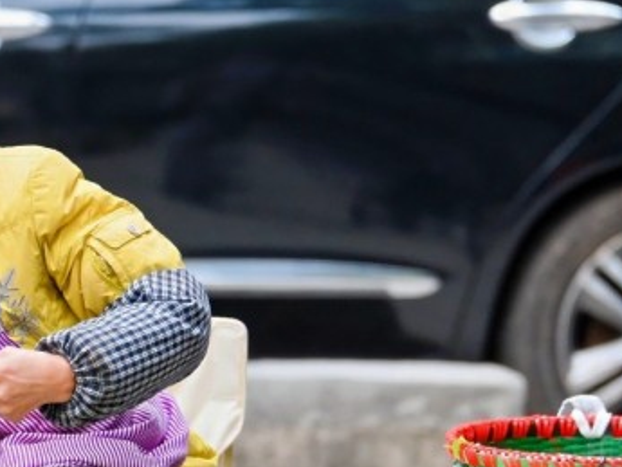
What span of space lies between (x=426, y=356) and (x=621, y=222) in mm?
614

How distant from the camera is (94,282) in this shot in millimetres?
5706

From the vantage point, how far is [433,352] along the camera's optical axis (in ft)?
34.0

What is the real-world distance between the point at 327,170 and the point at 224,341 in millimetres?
3408

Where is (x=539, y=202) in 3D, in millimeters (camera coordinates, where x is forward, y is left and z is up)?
(10121, -551, 74)

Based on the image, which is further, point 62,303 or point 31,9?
point 31,9

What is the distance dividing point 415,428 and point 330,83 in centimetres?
93

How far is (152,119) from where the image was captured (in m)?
10.1

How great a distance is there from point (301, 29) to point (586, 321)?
3.60 ft

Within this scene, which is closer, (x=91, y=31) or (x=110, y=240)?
(x=110, y=240)

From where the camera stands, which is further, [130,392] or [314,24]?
[314,24]

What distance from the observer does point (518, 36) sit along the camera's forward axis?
397 inches

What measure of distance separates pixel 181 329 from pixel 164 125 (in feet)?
15.1

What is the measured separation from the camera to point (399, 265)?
10196 millimetres

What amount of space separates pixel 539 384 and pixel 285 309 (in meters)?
0.65

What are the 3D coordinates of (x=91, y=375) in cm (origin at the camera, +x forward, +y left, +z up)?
(537, 28, -18)

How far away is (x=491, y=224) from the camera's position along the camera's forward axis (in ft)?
33.2

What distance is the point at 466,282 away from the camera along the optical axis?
10.2 meters

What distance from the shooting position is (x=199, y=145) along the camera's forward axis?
10.1 metres

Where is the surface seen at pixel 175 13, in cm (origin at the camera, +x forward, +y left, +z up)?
(1015, 33, 53)

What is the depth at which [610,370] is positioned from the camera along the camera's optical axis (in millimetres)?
10241
